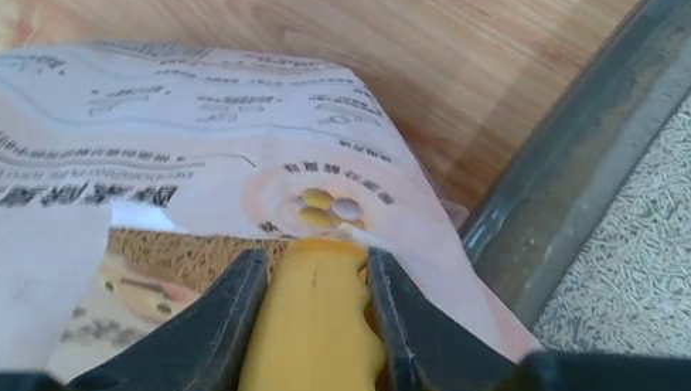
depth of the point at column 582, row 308 336 millimeters
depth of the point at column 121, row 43 334 millimeters
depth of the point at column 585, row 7 322 millimeters
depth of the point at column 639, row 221 325 millimeters
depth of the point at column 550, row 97 330 millimeters
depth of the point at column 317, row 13 344 millimeters
